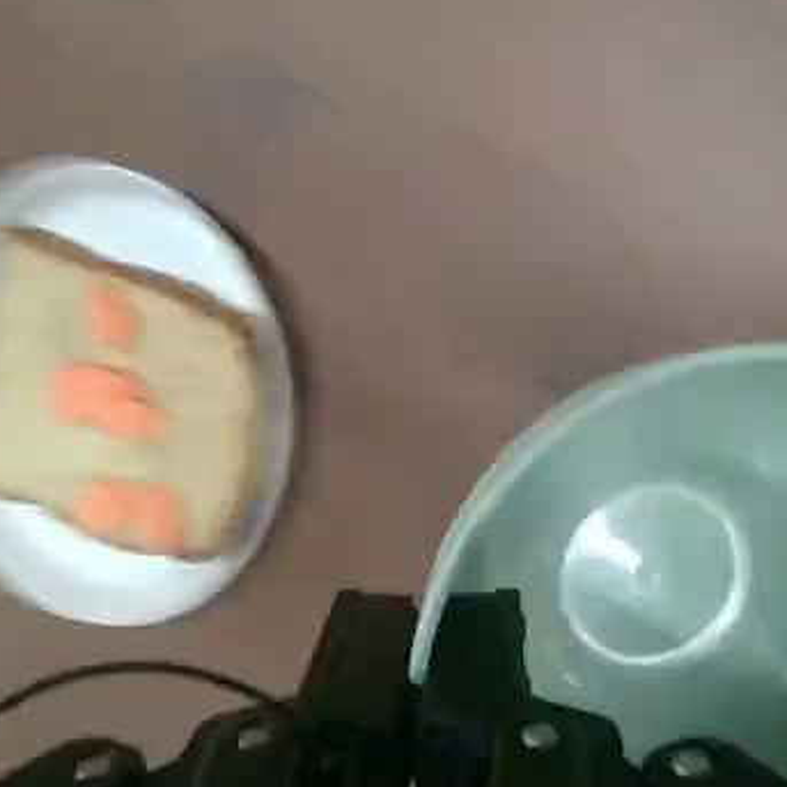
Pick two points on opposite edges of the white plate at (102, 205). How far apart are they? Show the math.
Real size ≈ 18.7 cm
Edge pixels: (96, 161), (96, 622)
Apparent size = 622 - 161 = 461 px
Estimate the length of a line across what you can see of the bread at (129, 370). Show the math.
Real size ≈ 11.0 cm
Edge pixels: (108, 543), (142, 272)
Apparent size = √((142 - 108)² + (543 - 272)²) = 273 px
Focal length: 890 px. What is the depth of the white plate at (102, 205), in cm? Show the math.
Depth = focal length · real size / apparent size = 890 · 18.7 / 461 = 36.1 cm
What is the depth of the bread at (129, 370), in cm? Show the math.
Depth = focal length · real size / apparent size = 890 · 11.0 / 273 = 35.9 cm
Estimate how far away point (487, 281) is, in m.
0.311
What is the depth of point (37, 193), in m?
0.358
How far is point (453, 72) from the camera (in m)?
0.310
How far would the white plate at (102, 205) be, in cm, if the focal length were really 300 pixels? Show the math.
Depth = focal length · real size / apparent size = 300 · 18.7 / 461 = 12.2 cm
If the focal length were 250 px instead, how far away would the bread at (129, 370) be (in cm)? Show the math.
Depth = focal length · real size / apparent size = 250 · 11.0 / 273 = 10.1 cm
